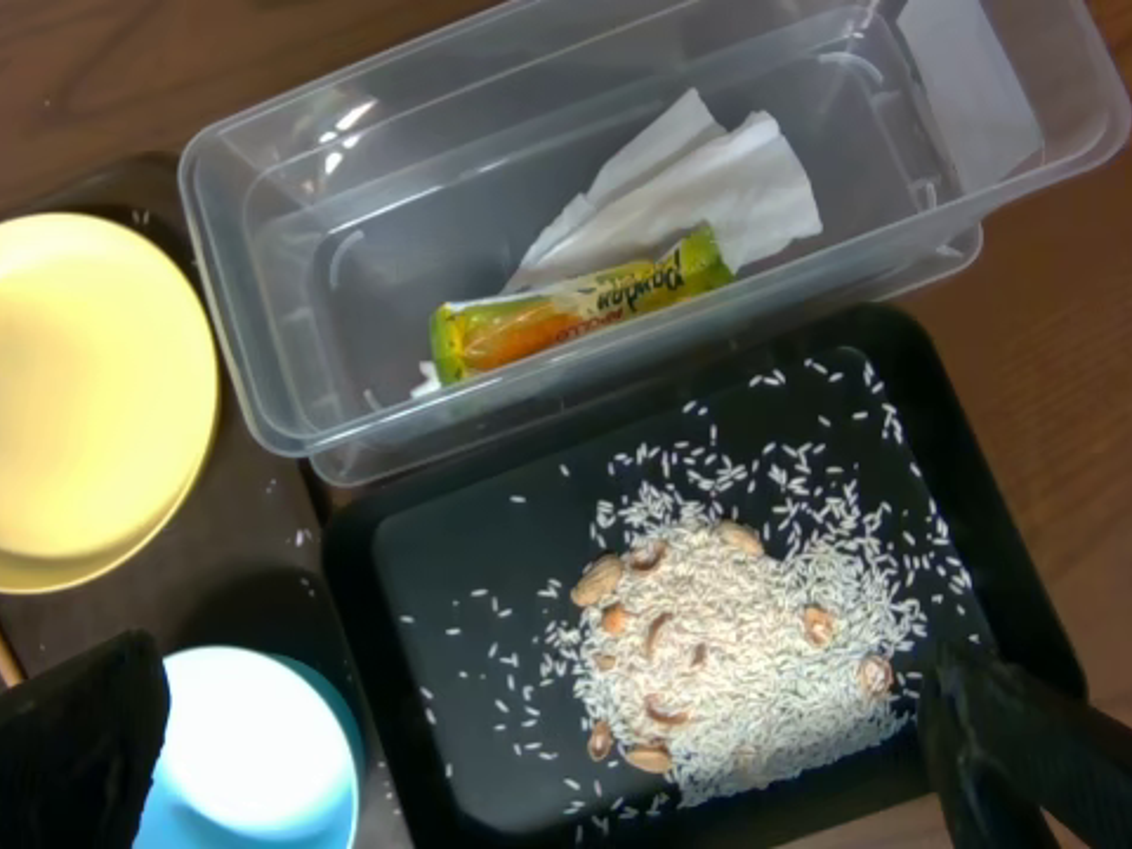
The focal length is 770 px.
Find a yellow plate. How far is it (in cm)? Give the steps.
Position in the image: (38, 390)
Endpoints: (41, 215), (41, 590)
Span in the image = 590 - 215 = 375 px
Actual span ≈ 18.6 cm
Distance = focal length · actual span / span in the image = 770 · 18.6 / 375 = 38.2 cm
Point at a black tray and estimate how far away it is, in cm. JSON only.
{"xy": [437, 538], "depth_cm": 35.5}
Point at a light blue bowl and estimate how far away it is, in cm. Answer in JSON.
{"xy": [260, 762], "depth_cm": 34.9}
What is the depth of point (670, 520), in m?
0.343
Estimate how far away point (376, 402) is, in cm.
36.6
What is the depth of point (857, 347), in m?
0.341
